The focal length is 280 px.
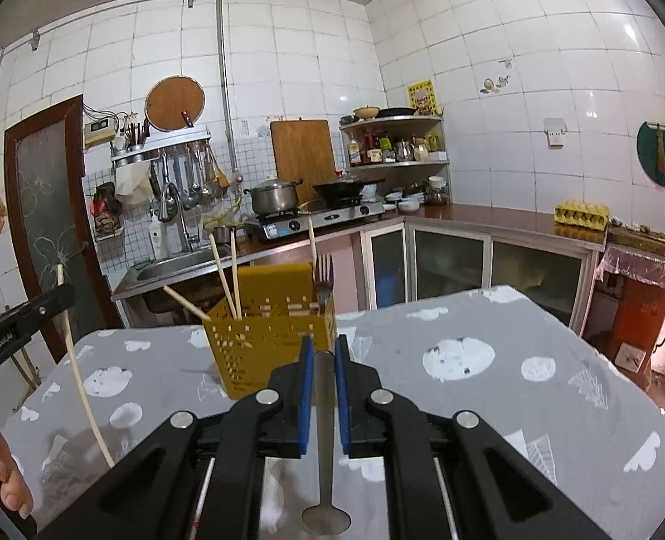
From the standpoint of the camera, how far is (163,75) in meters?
1.132

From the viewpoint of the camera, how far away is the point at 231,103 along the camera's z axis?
1.410 meters

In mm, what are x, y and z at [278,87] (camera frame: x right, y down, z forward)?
(-347, -1211, 1542)

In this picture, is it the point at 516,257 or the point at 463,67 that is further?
the point at 463,67

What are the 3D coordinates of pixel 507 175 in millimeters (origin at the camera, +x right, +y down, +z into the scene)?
(1095, -584, 1427)

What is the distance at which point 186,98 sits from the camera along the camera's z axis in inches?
48.74

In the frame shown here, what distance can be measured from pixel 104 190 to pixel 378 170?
186.2 centimetres

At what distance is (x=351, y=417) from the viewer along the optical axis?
69 millimetres

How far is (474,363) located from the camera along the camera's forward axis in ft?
1.130

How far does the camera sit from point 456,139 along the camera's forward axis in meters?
1.641

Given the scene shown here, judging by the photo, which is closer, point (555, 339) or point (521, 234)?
point (555, 339)

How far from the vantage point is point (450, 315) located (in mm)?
471

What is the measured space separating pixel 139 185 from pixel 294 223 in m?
0.849

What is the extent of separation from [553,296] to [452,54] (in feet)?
5.410

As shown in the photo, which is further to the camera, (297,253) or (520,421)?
(297,253)

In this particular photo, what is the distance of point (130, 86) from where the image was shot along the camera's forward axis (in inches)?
40.78

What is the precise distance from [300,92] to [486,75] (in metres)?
1.256
